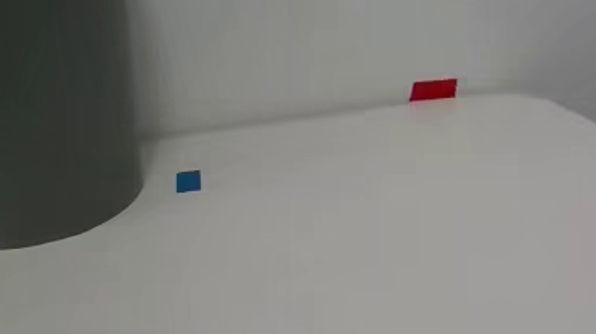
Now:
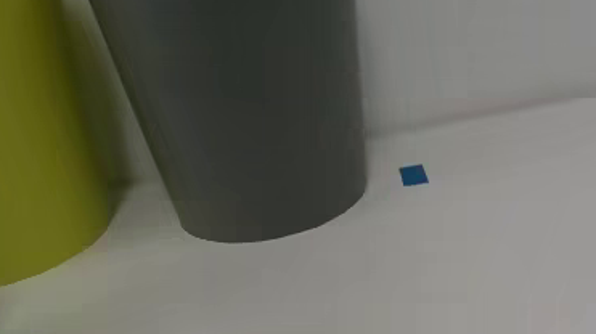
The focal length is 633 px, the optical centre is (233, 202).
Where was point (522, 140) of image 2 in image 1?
[299, 149]
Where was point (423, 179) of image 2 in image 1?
[199, 185]
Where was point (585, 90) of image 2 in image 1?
[364, 102]
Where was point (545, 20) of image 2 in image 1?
[328, 31]
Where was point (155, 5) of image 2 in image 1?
out of view
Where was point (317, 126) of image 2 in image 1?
[76, 127]
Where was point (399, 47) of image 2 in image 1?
[187, 47]
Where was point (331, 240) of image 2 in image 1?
[90, 249]
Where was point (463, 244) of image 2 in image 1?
[218, 257]
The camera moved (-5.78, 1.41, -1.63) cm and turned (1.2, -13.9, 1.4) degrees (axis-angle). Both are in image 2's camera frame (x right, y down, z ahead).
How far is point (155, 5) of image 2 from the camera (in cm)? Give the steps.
In image 1: out of view, so can't triangulate
Depth by eye ≈ 38.1 cm
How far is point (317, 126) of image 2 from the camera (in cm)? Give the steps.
In image 1: (76, 127)
Lens distortion: small
Corrected for the turn = (76, 127) rotated by (-1.2, 13.9, -1.4) degrees = (231, 144)
Shift in x = 231 - 317 = -86 px
Pixels from centre = 231 - 233 = -2 px
Depth = (focal length × move right - pixels from centre × move ahead) / shift = (633 × (-5.78) - (-2) × (-1.63)) / (-86) = (-3658.74 - 3.26) / (-86) = -3662 / (-86) = 42.6 cm
